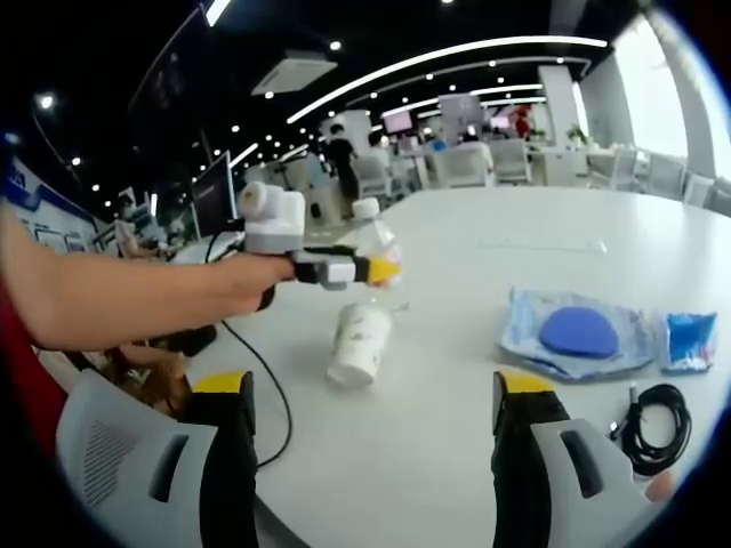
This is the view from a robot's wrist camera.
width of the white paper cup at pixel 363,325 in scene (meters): 0.055
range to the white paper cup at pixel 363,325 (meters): 0.269
